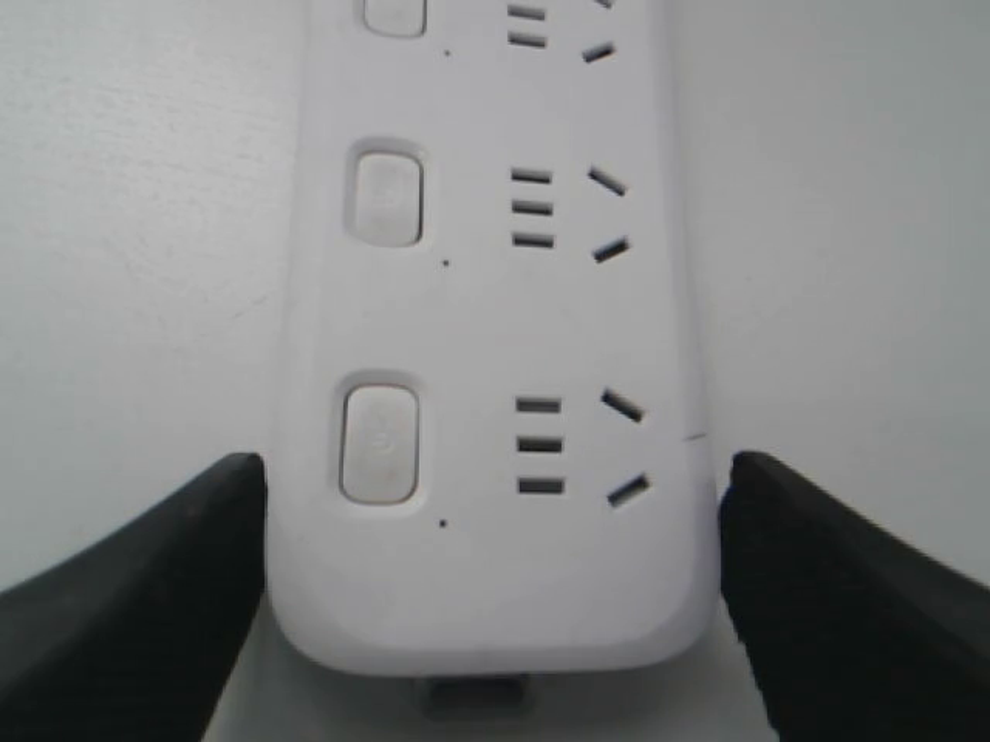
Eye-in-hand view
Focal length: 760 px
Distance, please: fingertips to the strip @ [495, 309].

roughly 3.6 centimetres

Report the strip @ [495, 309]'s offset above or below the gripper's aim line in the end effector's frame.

3.2 centimetres up

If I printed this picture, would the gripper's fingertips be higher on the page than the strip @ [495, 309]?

no

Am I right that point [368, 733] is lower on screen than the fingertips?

yes

